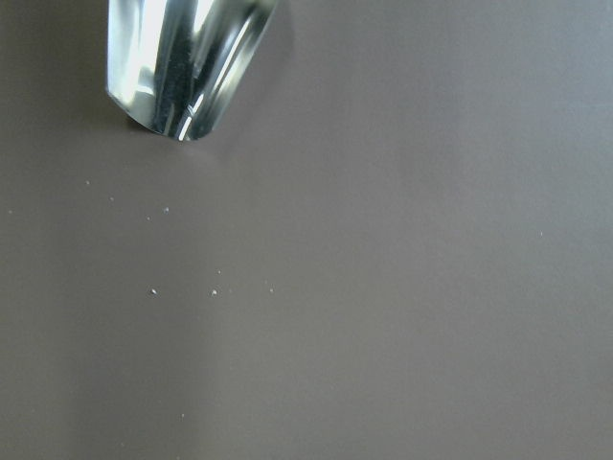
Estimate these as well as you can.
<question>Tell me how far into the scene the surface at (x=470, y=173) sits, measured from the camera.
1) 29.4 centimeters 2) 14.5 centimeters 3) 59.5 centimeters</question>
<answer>1</answer>
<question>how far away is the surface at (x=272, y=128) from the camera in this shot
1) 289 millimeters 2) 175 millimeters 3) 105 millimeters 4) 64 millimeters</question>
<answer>1</answer>
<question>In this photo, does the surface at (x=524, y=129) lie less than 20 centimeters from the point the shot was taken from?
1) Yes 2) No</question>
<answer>2</answer>
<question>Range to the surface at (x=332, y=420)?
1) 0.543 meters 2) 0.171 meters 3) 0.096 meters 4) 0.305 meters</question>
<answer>4</answer>
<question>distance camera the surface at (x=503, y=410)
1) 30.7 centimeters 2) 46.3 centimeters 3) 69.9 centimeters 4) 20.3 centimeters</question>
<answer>1</answer>
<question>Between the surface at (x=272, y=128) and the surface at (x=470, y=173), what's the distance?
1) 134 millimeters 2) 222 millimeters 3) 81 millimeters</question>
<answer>1</answer>
